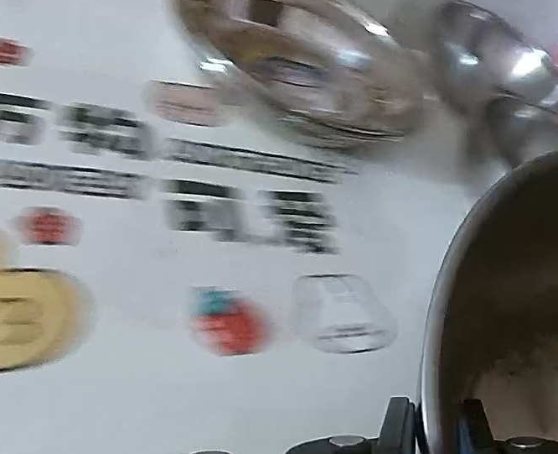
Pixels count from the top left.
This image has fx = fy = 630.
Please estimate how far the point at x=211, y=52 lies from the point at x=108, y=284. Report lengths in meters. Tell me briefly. 0.13 meters
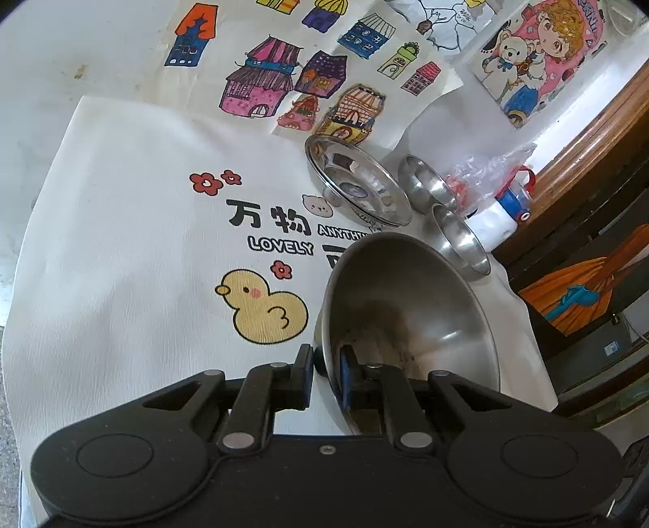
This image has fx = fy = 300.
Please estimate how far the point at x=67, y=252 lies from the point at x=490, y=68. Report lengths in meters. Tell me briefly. 0.58 meters
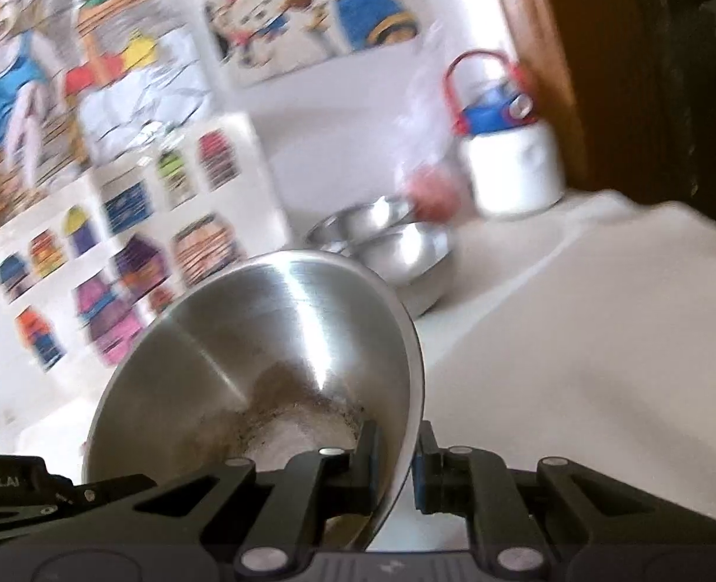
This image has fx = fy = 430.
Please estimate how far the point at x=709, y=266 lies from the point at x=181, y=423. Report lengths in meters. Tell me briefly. 0.38 meters
